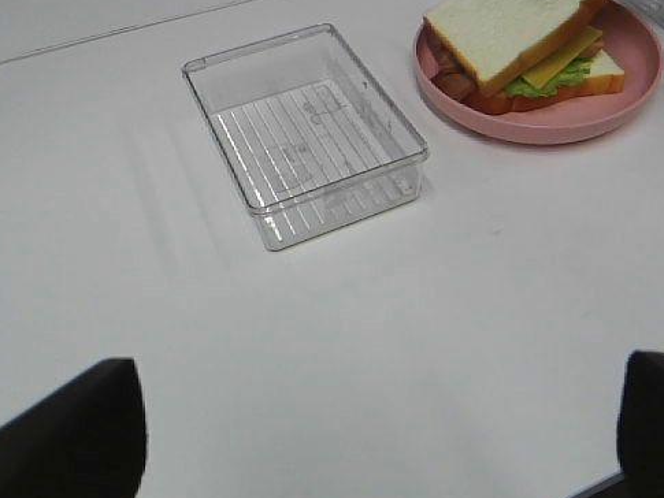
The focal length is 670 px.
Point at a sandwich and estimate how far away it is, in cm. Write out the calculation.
Location: (515, 48)
Endpoints: (429, 45), (594, 14)
Span in the image = sqrt((594 - 429)^2 + (45 - 14)^2) = 168 px
Real span ≈ 13.6 cm
Distance from the camera = focal length * real span / span in the image = 670 * 13.6 / 168 = 54.2 cm
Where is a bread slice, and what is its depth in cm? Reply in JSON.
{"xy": [503, 22], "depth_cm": 55.2}
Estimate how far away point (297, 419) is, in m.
0.39
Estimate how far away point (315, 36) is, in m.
0.58
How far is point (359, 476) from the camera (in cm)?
36.8
